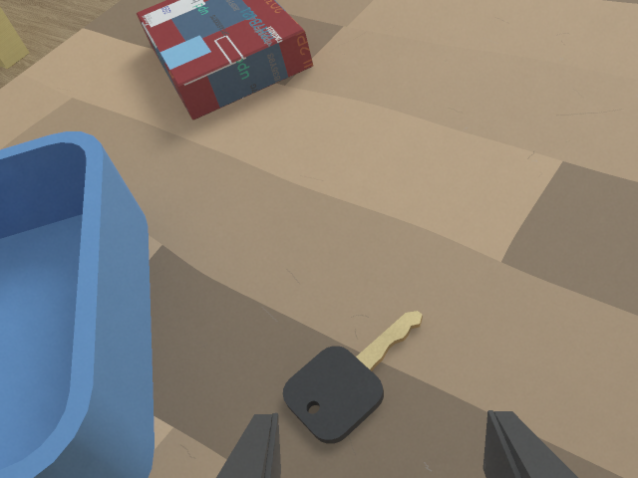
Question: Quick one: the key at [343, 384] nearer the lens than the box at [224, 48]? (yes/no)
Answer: Yes.

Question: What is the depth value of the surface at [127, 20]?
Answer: Roughly 37.0 cm.

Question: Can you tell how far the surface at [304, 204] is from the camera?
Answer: Roughly 24.0 cm.

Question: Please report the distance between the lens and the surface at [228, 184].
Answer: Roughly 25.6 cm.

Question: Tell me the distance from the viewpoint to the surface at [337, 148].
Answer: Roughly 25.7 cm.

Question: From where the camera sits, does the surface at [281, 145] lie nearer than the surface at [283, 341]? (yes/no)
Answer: No.

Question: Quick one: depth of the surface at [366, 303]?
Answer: Roughly 20.5 cm.

